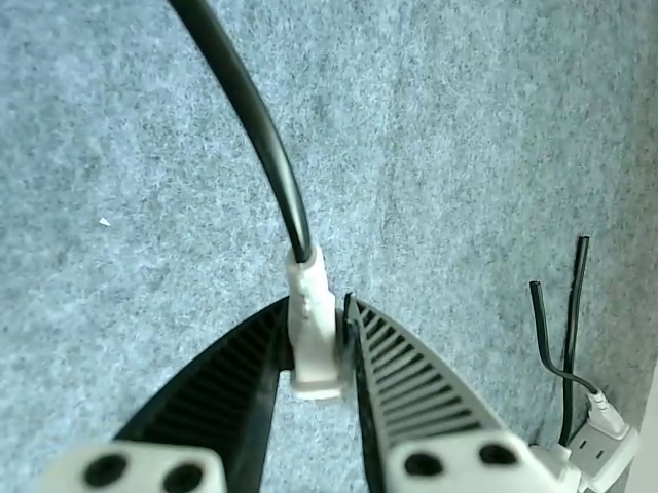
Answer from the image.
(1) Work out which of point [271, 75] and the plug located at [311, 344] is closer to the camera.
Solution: I'd say the plug located at [311, 344].
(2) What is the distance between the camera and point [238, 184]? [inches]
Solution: 6.3 inches from the camera.
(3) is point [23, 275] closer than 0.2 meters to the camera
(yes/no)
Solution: Yes.
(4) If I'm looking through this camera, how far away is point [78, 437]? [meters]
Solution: About 0.149 meters.
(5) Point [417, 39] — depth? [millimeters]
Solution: Somewhere near 187 millimeters.
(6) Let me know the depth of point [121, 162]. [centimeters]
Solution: Close to 13.9 centimeters.
